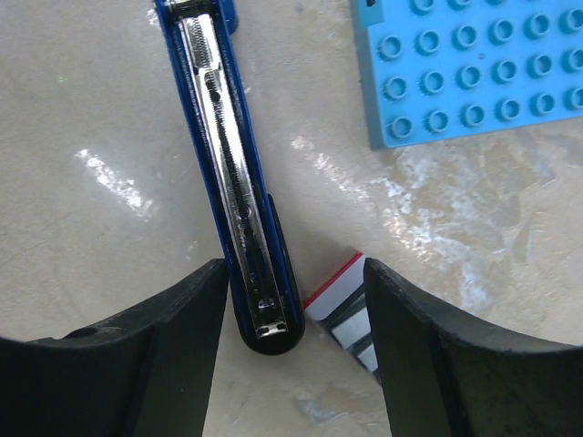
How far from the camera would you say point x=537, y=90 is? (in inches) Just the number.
6.0

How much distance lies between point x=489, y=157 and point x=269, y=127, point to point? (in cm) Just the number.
10.8

